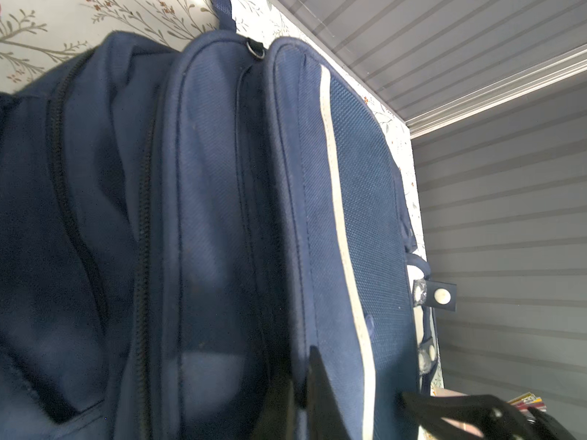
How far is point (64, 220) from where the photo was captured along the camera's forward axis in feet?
0.362

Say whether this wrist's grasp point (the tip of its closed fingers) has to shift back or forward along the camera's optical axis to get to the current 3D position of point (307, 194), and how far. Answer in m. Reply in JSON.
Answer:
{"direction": "forward", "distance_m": 0.019}

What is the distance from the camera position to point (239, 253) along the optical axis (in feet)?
0.297

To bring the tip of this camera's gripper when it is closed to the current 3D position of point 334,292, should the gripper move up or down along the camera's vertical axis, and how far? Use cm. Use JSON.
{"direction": "up", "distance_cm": 2.0}

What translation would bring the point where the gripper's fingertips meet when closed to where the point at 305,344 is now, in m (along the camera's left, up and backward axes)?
(-0.003, 0.013, 0.014)

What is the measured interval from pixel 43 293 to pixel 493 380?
2.561ft

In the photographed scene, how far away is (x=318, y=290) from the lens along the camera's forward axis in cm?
10.3

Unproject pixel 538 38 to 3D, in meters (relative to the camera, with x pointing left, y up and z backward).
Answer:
(-0.466, 0.323, -0.459)

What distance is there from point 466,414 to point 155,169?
234 mm

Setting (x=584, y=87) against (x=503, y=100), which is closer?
(x=584, y=87)

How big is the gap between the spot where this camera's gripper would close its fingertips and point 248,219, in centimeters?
5.4

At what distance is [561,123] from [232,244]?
0.747 m

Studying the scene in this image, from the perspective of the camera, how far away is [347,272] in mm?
125

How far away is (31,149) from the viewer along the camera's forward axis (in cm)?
11.3

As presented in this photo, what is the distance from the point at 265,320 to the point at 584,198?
0.704m

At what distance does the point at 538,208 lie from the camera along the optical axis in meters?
0.521

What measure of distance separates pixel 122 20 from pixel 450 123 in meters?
0.737

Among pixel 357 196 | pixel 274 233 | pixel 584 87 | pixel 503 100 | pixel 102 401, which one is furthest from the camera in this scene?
pixel 503 100

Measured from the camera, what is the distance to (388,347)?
0.520ft

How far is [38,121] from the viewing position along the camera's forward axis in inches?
4.50

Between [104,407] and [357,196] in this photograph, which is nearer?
[104,407]

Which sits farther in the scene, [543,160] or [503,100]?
[503,100]

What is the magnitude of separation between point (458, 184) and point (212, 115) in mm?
710

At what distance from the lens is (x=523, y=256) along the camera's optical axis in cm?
53.1

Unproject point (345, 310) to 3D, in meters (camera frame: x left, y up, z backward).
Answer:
(-0.024, -0.039, -0.114)

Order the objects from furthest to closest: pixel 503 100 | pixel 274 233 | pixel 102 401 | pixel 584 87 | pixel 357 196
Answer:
pixel 503 100, pixel 584 87, pixel 357 196, pixel 102 401, pixel 274 233

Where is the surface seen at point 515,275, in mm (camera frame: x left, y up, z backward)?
(-494, -116, -538)
